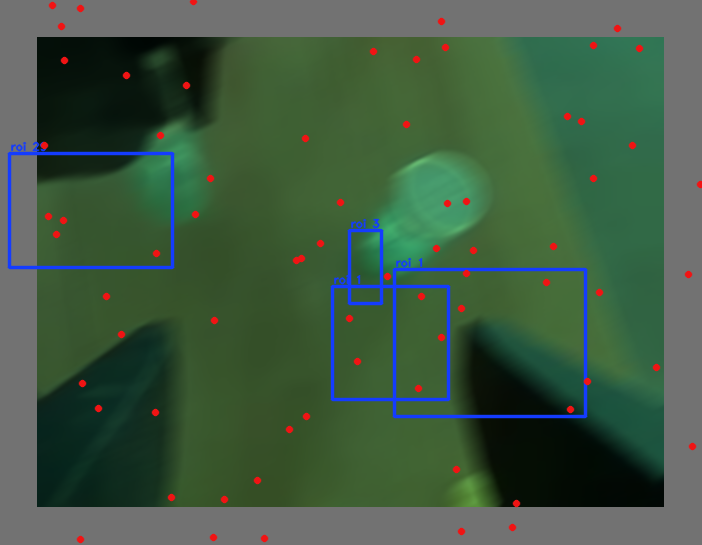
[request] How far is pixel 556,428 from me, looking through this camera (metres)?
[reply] 0.085 m
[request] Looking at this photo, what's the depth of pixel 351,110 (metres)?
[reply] 0.317 m
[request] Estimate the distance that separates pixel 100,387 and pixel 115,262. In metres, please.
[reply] 0.209 m
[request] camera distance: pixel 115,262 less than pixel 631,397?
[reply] no
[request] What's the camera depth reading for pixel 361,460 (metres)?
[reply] 0.283 m
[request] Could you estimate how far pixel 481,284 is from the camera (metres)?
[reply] 0.310 m
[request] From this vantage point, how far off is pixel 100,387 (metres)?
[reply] 0.080 m
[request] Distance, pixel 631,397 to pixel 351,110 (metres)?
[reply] 0.245 m
